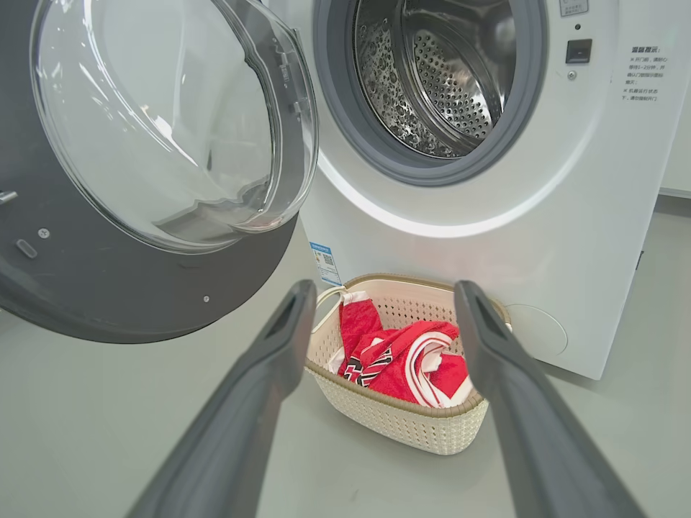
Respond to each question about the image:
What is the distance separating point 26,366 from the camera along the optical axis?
2.740 ft

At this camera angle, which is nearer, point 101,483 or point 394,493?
point 394,493

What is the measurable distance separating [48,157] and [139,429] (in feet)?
1.77

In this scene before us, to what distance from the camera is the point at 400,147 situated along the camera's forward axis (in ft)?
1.84

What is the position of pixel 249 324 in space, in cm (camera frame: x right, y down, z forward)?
(-22.6, 15.4, 82.9)

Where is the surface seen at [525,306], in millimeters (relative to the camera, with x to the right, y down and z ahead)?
(267, 71, 503)

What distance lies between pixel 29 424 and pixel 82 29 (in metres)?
0.76

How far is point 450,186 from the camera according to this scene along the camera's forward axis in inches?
20.08

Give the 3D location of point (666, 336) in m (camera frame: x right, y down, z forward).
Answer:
(0.542, 0.128, 0.534)

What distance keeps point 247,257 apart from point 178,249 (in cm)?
9.1

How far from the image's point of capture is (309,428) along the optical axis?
0.56 meters

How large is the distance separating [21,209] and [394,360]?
1.435 feet

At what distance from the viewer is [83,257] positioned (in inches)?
11.74

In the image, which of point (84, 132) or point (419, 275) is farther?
point (419, 275)

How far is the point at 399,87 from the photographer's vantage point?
0.53 m

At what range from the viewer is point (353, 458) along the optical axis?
498 mm

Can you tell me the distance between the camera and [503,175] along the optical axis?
45.1 centimetres

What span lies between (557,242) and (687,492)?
332 millimetres

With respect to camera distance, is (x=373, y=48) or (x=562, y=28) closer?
(x=562, y=28)

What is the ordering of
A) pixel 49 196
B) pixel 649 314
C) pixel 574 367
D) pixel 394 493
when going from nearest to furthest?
pixel 49 196 → pixel 394 493 → pixel 574 367 → pixel 649 314

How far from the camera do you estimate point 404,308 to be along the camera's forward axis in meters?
0.62

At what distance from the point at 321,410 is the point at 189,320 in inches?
12.04

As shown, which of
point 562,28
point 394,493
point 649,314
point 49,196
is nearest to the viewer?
point 49,196
